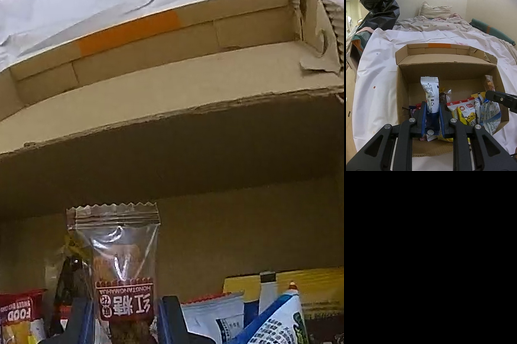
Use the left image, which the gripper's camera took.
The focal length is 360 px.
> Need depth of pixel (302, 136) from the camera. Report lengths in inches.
~6.7 inches
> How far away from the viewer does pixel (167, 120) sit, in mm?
~157 millimeters
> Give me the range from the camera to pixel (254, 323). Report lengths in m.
~0.135 meters
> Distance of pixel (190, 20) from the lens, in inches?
~11.8 inches
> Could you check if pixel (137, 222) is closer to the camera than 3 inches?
nope
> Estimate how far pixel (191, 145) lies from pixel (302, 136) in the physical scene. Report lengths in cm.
~5.5 centimeters
